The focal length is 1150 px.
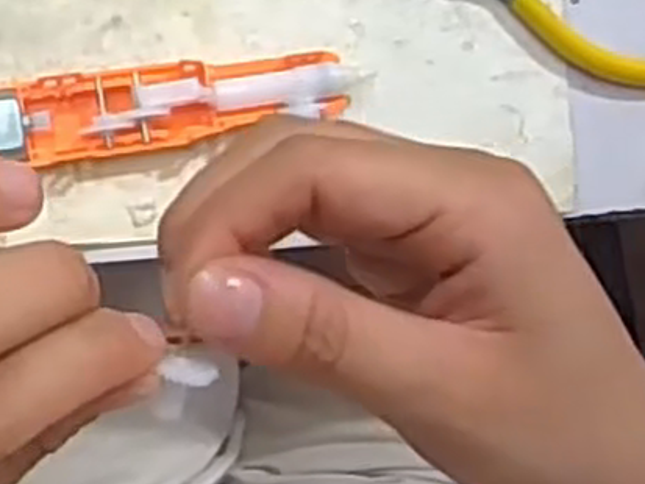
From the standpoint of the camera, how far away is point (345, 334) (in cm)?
21.4

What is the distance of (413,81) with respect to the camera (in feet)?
1.18

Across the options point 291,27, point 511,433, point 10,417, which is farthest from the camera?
point 291,27

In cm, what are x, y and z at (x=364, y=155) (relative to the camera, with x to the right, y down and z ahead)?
(0.8, -1.6, 21.9)

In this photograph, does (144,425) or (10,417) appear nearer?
(10,417)

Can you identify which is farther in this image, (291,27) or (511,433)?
(291,27)

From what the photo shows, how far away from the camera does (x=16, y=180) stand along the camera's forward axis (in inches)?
7.34

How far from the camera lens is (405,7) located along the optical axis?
359mm

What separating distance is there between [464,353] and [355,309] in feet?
0.07

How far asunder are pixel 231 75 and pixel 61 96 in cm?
4.9

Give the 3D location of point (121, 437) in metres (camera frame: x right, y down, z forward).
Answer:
(-0.075, 0.073, 0.423)

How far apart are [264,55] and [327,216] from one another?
0.448 feet

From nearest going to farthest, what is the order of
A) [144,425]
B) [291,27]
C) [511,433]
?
[511,433] → [291,27] → [144,425]

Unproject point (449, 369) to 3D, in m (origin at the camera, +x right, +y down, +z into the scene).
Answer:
(0.024, 0.024, 0.217)

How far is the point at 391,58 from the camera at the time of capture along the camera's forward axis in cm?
35.7

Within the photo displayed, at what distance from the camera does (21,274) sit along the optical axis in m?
0.19

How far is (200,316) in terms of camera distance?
0.693ft

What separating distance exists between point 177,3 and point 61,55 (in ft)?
0.12

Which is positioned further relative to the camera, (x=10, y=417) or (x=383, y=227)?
(x=383, y=227)

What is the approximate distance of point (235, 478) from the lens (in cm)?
47.2

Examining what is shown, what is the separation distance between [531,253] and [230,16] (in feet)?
0.50

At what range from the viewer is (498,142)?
0.37 metres

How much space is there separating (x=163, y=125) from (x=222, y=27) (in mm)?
38
